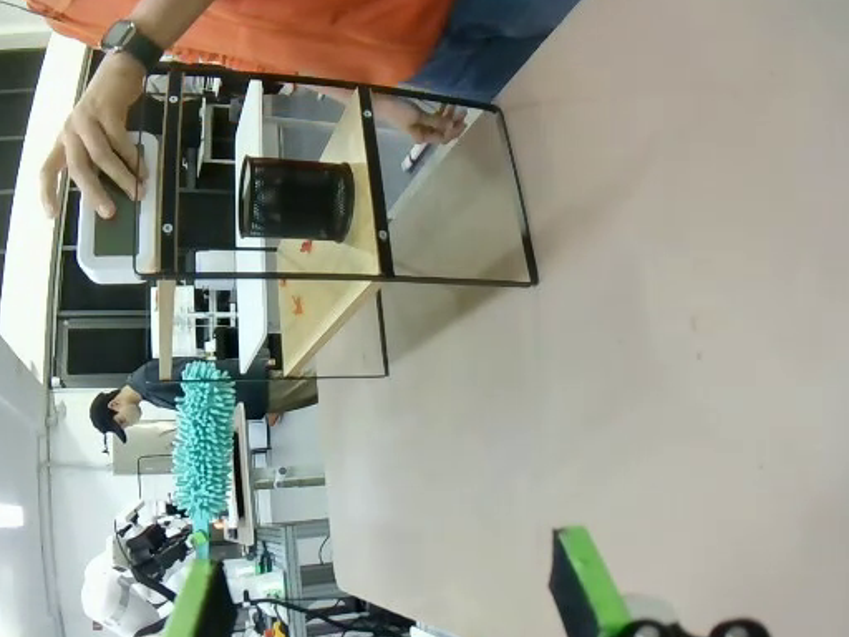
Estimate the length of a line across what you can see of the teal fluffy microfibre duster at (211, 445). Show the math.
Real span ~ 10.2 cm
Endpoints: (175, 444), (233, 447)
Apparent span = sqrt((233 - 175)**2 + (447 - 444)**2) = 58 px
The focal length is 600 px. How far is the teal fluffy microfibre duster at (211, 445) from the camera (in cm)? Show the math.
Depth = focal length * real span / apparent span = 600 * 10.2 / 58 = 105.5 cm
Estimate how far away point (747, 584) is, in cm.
32.1
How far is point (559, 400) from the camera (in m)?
0.52
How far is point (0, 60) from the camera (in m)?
4.42
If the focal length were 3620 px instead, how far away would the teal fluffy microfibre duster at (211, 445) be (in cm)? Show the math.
Depth = focal length * real span / apparent span = 3620 * 10.2 / 58 = 636.6 cm
